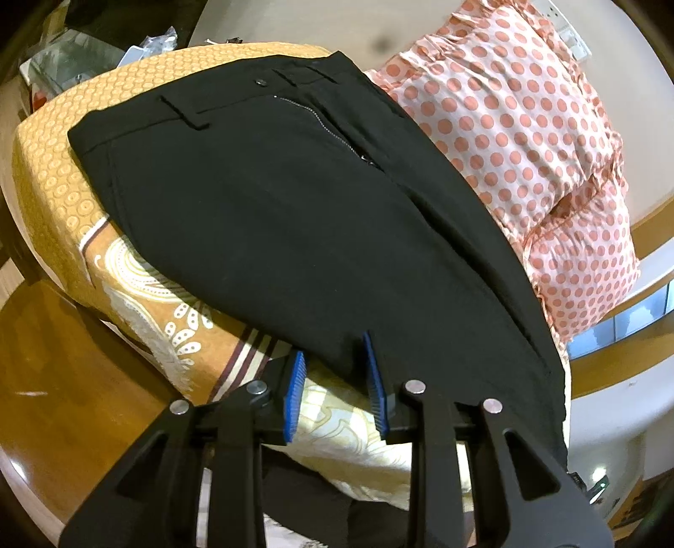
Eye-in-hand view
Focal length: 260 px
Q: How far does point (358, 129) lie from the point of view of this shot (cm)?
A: 22.9
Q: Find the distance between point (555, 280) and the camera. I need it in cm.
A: 44.7
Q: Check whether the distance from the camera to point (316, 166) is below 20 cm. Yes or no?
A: Yes.
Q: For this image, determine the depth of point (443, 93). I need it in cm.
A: 32.4
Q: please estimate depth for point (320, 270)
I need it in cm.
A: 13.2
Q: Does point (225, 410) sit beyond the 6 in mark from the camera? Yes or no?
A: No.
